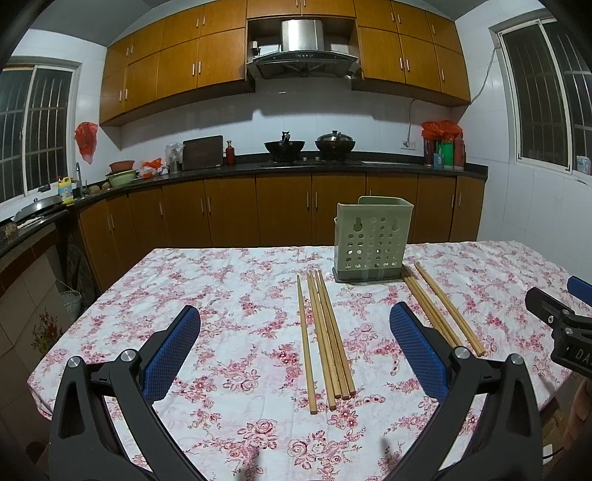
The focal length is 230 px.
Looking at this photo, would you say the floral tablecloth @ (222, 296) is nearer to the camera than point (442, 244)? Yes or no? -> yes
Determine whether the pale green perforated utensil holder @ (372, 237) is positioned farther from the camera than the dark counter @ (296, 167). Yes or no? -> no
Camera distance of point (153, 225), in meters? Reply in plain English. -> Point (153, 225) appears at a camera distance of 1.61 meters.
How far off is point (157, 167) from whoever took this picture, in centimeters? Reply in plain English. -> From the viewpoint of this photo, point (157, 167) is 189 centimeters away.
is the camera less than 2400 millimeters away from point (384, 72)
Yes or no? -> yes
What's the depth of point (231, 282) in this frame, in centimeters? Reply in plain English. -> From the lens, point (231, 282) is about 41 centimeters away.
